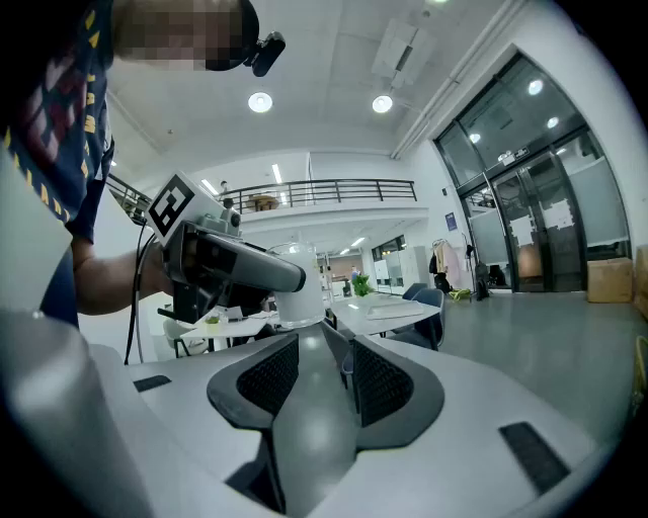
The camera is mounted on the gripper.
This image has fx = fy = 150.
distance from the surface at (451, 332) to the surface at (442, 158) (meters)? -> Estimated: 4.629 meters.
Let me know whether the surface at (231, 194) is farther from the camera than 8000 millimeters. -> No.
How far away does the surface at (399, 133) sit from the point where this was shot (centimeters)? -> Estimated at 404.6 centimeters.
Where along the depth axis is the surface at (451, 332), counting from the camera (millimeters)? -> Roughly 1802 millimeters.
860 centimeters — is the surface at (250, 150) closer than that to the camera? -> Yes.
